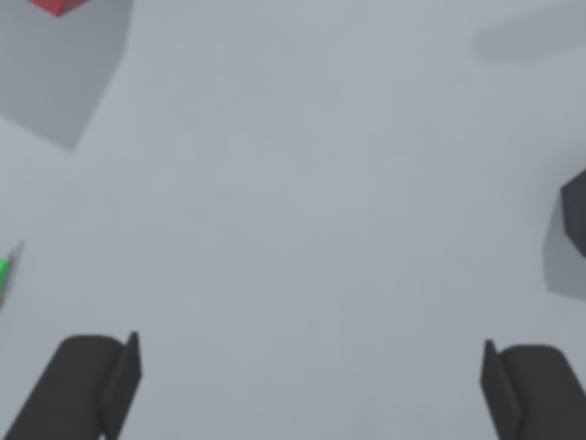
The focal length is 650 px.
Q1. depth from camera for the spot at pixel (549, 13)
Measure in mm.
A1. about 198 millimeters

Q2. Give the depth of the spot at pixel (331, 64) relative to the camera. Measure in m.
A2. about 0.207 meters

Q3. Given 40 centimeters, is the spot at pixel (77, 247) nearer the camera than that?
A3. yep

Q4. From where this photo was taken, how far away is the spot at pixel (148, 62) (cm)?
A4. about 20.7 centimeters

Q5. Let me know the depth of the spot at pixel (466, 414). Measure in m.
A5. about 0.276 meters

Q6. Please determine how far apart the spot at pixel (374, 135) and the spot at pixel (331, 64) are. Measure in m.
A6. about 0.029 meters

